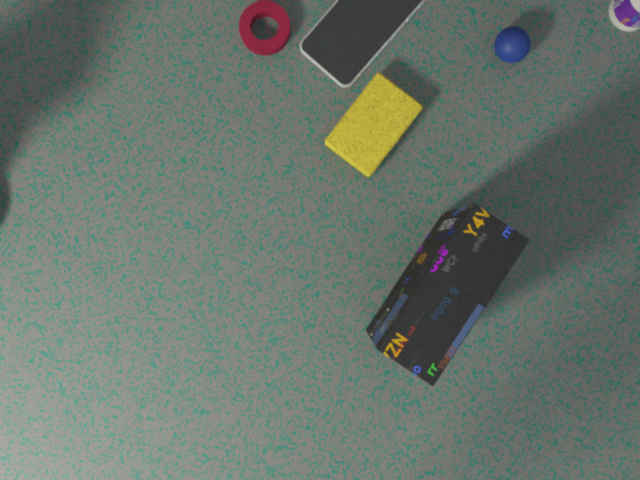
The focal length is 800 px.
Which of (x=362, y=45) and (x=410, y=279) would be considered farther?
(x=362, y=45)

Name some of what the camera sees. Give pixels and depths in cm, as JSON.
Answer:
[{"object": "box", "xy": [445, 290], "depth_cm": 72.2}, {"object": "sponge", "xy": [373, 125], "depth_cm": 88.6}]

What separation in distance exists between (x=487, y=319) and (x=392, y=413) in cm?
15.1

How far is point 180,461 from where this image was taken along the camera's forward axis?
0.907 meters

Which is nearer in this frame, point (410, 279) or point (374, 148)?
point (410, 279)

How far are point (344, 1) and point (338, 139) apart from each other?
0.160 m

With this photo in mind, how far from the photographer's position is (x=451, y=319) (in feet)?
2.366

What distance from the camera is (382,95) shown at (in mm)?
886

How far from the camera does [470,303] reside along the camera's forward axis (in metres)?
0.721

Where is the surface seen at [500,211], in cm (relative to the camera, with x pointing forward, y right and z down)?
(91.1, 20.5, -3.2)

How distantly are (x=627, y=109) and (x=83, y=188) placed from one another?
2.048ft

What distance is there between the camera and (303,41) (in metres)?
0.906

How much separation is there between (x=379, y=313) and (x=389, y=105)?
0.751 feet

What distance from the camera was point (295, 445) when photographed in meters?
0.907

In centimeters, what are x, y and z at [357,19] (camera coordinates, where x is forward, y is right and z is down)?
(90.6, 4.2, -24.9)

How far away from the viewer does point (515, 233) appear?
722mm

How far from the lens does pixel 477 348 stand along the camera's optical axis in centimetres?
90.9
